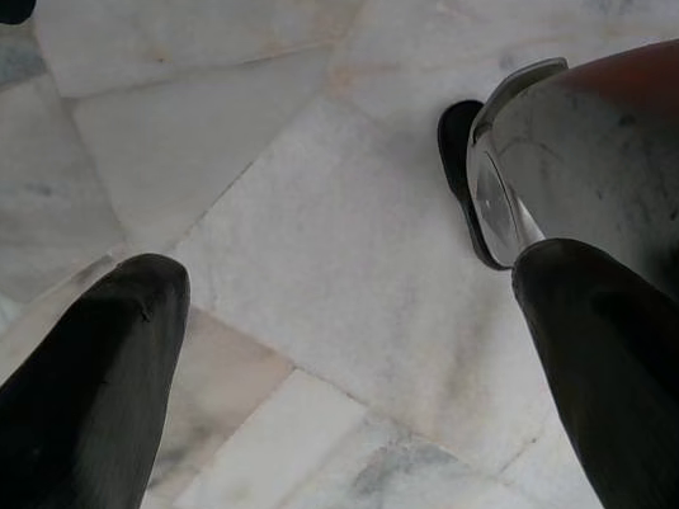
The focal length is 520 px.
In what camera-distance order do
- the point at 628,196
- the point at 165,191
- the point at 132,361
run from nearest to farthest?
the point at 132,361, the point at 628,196, the point at 165,191

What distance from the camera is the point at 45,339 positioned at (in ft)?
0.23

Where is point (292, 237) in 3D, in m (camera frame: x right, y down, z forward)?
(-0.057, -0.020, 0.628)

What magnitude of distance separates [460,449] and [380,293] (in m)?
0.23

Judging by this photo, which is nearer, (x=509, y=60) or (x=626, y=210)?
(x=626, y=210)

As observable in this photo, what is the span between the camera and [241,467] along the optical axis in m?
0.72

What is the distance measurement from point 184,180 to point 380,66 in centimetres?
26.7

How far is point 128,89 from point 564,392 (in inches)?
24.82

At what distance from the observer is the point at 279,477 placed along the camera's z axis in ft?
2.35

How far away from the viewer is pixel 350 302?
25.24 inches

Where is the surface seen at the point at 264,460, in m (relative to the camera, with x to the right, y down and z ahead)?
(-0.102, 0.280, 0.709)

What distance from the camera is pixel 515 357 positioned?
638 mm

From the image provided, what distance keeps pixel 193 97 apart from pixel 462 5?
1.042 feet

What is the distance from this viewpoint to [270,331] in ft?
2.17

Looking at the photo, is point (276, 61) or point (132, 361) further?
point (276, 61)

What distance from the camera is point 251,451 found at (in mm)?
708

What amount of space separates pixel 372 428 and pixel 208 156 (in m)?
0.40

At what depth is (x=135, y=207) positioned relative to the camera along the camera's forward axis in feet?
2.09

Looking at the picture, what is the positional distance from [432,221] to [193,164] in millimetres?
293

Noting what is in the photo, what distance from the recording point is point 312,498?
718mm

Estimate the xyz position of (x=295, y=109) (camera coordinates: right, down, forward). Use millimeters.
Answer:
(-51, -167, 591)

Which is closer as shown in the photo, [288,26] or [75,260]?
[288,26]

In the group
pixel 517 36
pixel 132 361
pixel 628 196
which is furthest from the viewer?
pixel 517 36
